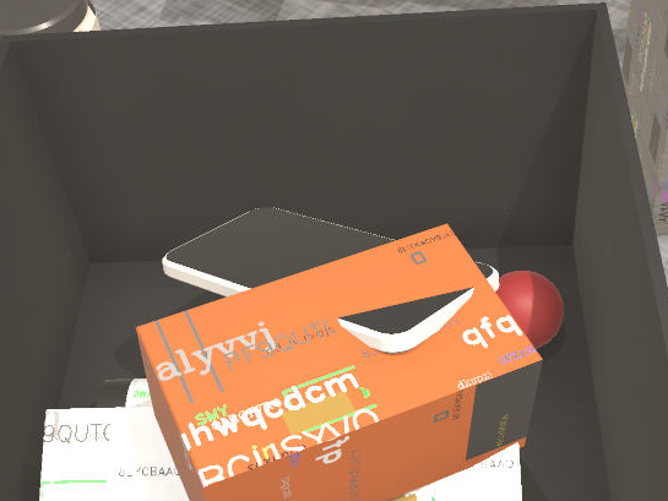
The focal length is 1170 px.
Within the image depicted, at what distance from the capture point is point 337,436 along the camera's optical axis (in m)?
0.415

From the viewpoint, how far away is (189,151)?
0.637 meters

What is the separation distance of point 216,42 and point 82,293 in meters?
0.191

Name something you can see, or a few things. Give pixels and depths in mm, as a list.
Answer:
- box (330,401): 424 mm
- ball (532,304): 600 mm

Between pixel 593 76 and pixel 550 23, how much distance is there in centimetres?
3.5

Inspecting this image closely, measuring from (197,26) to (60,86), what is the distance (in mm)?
83

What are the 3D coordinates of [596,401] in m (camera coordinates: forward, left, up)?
(0.610, -0.137, -0.079)

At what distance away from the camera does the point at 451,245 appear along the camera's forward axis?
476 mm

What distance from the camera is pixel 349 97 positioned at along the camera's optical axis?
0.606 meters

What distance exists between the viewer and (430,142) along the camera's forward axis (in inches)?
24.74

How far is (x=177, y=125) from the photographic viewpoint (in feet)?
2.047

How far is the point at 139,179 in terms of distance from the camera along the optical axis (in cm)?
65.4

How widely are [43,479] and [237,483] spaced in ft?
0.393

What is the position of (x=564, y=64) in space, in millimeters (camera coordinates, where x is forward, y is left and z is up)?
(587, -116, 93)

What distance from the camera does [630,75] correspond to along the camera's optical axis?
696 mm
